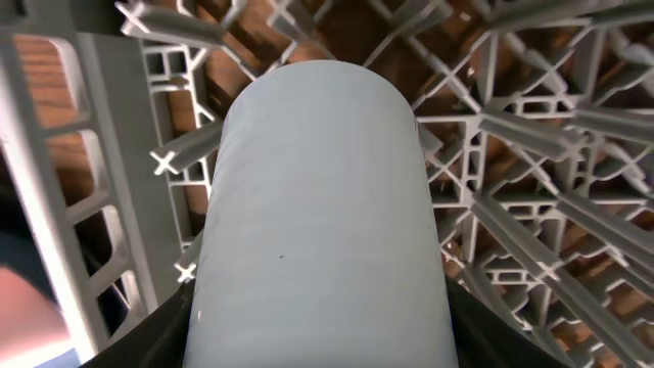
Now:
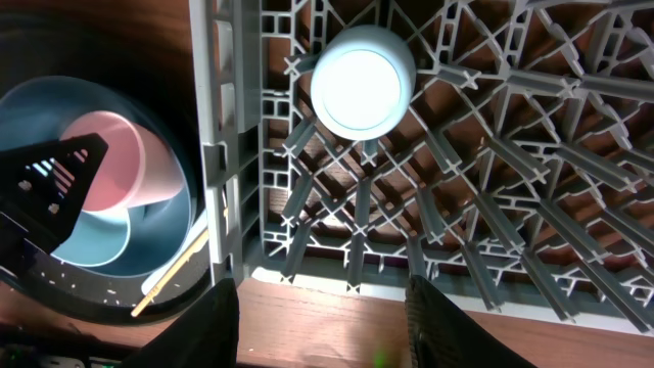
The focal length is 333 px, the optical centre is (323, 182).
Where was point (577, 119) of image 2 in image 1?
[559, 241]
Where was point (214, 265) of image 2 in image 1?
out of view
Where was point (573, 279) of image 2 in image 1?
out of view
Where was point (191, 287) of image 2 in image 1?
out of view
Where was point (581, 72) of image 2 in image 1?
[556, 191]
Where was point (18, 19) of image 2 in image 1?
out of view
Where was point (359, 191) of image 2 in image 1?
hidden
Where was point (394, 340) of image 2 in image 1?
out of view
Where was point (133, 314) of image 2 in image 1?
out of view
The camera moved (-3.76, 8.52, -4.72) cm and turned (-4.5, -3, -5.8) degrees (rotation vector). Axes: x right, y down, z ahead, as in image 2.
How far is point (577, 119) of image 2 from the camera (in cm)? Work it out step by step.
Same point in image 1: (559, 241)
Lens distortion: small
Without the rotation = (559, 241) rotated by (4.5, 3, 5.8) degrees = (576, 241)
Parallax in y = 241 - 119 = 122 px
Pixels from centre = 241 - 182 = 59 px
Depth = (focal length * move down - pixels from centre * move ahead) / parallax = (333 * 8.52 - 59 * (-4.72)) / 122 = (2837.16 - (-278.48)) / 122 = 3115.64 / 122 = 25.5 cm
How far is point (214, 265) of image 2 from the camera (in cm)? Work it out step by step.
Same point in image 1: out of view, so can't triangulate
Depth by eye: about 25.2 cm
